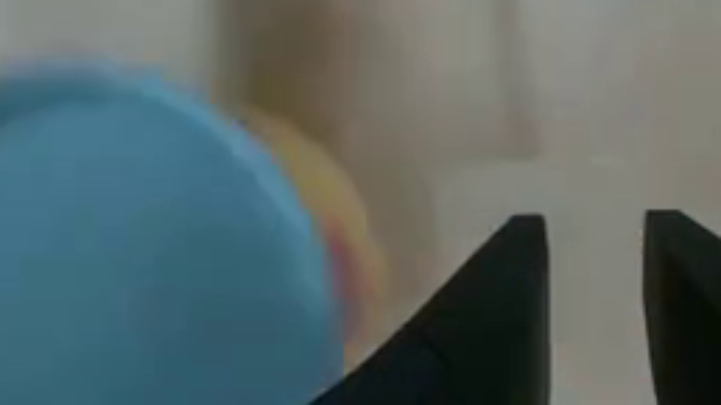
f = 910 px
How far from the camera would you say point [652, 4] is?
167 mm
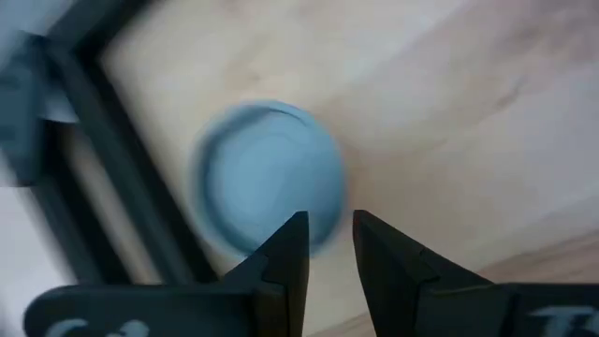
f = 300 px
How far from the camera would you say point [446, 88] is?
119 mm
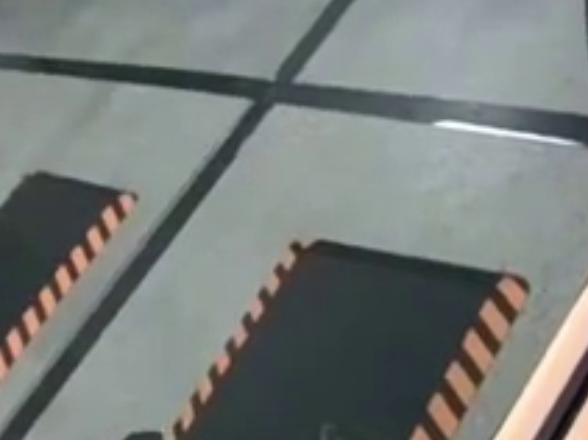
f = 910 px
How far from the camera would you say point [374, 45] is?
2261 mm
